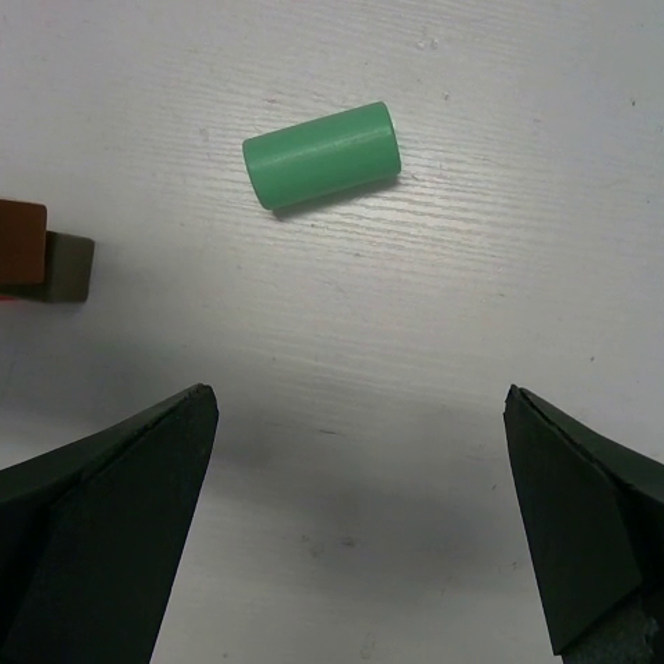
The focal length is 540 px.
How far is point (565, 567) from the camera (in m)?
0.102
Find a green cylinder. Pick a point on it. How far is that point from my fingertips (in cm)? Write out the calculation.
Where the fingertips would meet: pixel (359, 400), depth ≈ 14.9 cm
Green cylinder: pixel (343, 151), depth ≈ 21.2 cm
Forward = object depth - fingertip depth = 21.2 - 14.9 = 6.3 cm
Right of the fingertips ≈ -0.9 cm
Down from the fingertips ≈ -9.1 cm
Total distance = √(forward² + right² + down²) = √(6.3² + (-0.9)² + (-9.1)²) = 11.1 cm
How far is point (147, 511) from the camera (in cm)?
10.8
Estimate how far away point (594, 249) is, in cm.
24.0
